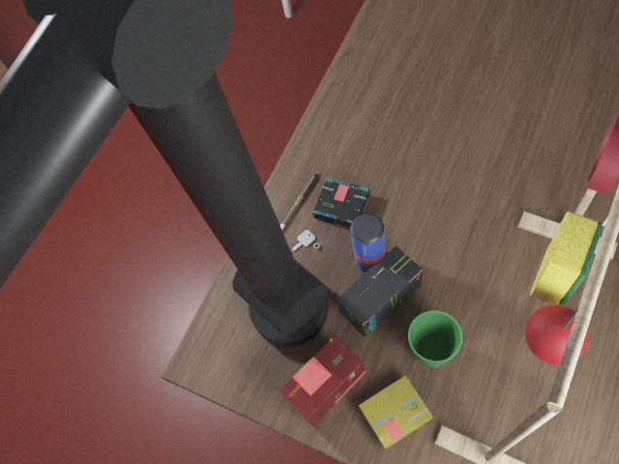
depth of the can located at column 368, row 241 = 96 cm
closest between point column 354, row 244 and the pen located at column 298, row 201 = point column 354, row 244
camera depth of the cup located at column 434, row 337 = 101 cm
viewer distance to the box located at column 395, row 412 = 95 cm
point column 549, row 409 camera range = 53 cm
shallower of point column 288, row 340 and point column 313, row 461 = point column 288, row 340
point column 85, row 454 distance to camera = 171 cm
